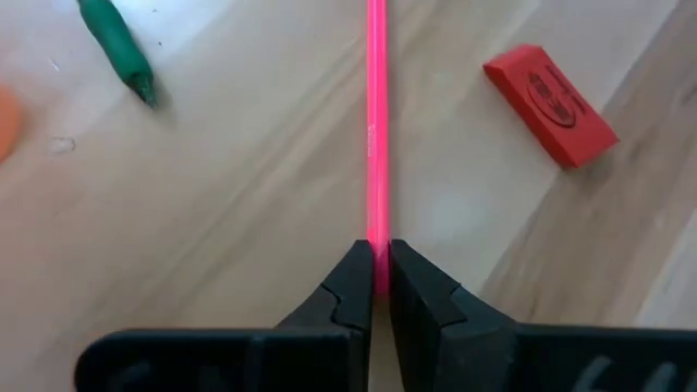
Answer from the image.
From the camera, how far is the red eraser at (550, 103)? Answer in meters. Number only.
0.121
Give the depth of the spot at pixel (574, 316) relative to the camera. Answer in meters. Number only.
0.110
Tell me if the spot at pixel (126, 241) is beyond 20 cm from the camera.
no
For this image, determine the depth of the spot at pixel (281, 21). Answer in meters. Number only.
0.130
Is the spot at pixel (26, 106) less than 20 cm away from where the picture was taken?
yes
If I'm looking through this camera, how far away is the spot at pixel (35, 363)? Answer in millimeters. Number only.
99
